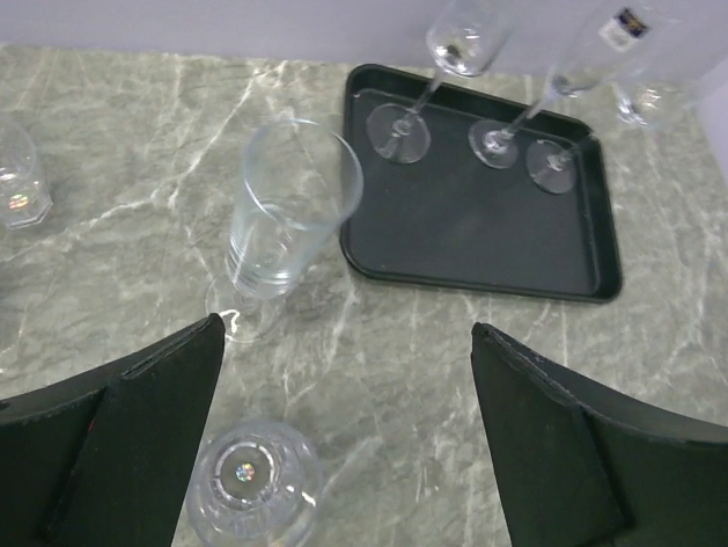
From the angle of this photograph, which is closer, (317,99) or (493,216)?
(317,99)

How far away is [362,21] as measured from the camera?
45.6 centimetres

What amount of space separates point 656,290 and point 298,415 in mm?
478

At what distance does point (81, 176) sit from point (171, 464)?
0.35 meters

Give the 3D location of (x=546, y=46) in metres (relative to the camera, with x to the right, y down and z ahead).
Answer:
(0.226, -0.280, 0.557)

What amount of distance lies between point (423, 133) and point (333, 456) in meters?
0.35

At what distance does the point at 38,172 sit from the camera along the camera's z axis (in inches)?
14.38

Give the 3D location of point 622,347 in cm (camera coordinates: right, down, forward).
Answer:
(30.2, 8.6, 52.6)

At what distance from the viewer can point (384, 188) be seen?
474mm

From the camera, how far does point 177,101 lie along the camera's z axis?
0.43 metres

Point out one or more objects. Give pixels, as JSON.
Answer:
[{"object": "stem", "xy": [429, 92]}]

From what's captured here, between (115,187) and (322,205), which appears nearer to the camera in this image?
(115,187)

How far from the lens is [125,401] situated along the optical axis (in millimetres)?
90

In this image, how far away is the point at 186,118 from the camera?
424mm

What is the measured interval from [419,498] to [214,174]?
347mm

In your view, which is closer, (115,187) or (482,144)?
(115,187)

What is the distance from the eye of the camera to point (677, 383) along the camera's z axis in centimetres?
54.0

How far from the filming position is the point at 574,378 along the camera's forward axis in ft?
0.31
